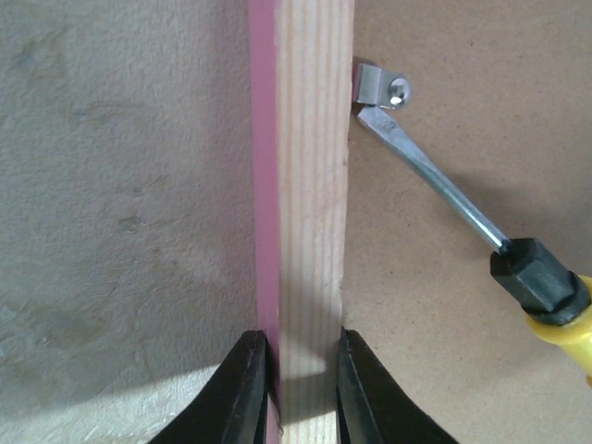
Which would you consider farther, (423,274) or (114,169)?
(423,274)

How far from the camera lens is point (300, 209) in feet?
0.234

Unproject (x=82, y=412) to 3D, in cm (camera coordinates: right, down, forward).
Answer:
(-5.3, 4.7, 8.8)

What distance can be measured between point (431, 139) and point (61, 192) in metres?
0.093

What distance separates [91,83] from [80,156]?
0.048 ft

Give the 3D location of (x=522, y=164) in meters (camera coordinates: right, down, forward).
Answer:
(0.074, -0.019, 0.117)

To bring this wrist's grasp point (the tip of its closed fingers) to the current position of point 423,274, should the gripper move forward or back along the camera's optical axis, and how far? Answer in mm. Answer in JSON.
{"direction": "forward", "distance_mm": 18}

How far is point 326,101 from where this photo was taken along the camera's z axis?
2.66 inches

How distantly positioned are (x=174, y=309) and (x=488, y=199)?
101mm

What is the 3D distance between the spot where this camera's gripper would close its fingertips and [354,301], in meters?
0.022

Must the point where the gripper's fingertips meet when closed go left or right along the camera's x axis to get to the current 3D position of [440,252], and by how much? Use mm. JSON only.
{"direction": "right", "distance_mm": 44}

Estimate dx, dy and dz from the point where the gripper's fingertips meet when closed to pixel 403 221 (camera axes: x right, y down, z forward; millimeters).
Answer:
(30, -34, 10)

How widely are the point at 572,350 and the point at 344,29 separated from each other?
8.9 centimetres

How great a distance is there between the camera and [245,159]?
8.5cm

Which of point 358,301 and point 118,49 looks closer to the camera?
point 118,49

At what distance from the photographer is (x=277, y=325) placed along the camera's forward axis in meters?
0.077

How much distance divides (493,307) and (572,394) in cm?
8.5

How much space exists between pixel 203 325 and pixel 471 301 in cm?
9.0

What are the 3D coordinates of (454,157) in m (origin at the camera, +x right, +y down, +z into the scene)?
(0.047, -0.019, 0.107)

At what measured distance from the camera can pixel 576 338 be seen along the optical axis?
8.2cm

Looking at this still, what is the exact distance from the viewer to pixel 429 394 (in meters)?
0.130

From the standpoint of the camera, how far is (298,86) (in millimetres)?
65

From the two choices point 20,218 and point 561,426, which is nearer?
point 20,218

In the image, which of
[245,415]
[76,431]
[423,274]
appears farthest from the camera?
[423,274]

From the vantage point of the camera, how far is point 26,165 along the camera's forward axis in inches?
2.77

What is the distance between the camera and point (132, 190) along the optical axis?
0.257ft

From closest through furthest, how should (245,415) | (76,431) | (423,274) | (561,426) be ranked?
1. (245,415)
2. (76,431)
3. (423,274)
4. (561,426)
